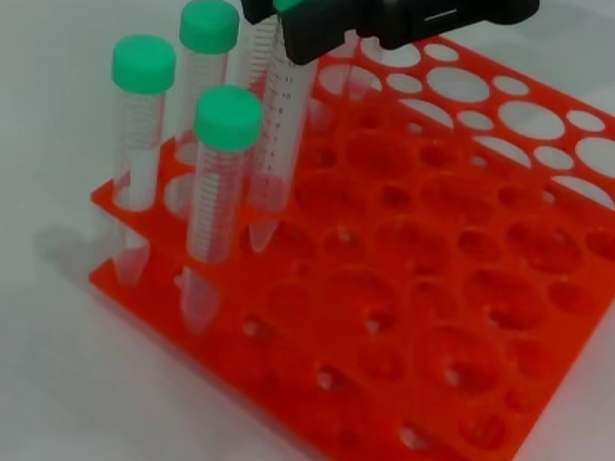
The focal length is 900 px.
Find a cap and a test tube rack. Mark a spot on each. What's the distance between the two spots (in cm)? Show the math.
Cap: pixel (230, 110), depth ≈ 27.2 cm
Test tube rack: pixel (464, 230), depth ≈ 35.5 cm
Difference in the image plane ≈ 10.3 cm
Depth difference = 35.5 - 27.2 = 8.3 cm
Distance = √(difference in the image plane² + depth difference²) = √(10.3² + 8.3²) = 13.2 cm
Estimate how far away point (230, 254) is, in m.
0.317
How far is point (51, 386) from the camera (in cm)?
33.0
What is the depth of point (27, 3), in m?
0.512
